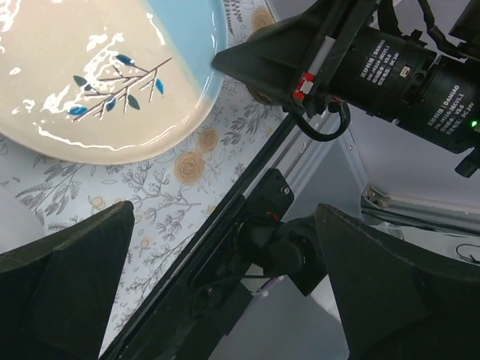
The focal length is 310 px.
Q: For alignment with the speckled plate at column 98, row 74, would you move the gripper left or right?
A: Left
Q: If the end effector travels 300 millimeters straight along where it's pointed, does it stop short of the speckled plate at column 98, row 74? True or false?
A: False
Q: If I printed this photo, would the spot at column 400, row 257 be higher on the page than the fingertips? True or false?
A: False
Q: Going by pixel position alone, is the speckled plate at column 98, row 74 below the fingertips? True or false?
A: False
